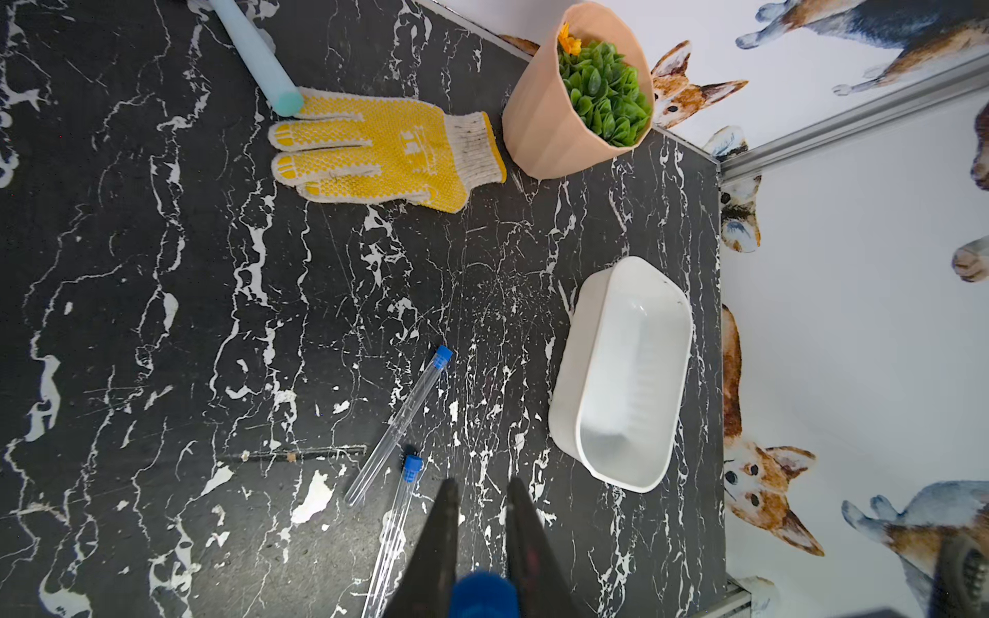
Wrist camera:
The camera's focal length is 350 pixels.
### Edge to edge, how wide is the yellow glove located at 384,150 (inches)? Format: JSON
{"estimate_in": 4.1}

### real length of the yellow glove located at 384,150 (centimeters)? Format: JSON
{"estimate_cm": 23.4}

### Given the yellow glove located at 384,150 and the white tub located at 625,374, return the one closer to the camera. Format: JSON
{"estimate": "yellow glove"}

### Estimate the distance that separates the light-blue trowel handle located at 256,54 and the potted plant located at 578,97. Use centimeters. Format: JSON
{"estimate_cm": 28.0}

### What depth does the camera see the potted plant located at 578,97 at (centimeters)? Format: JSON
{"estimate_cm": 32.9}

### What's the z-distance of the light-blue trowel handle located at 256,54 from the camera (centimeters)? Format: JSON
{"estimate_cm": 28.2}

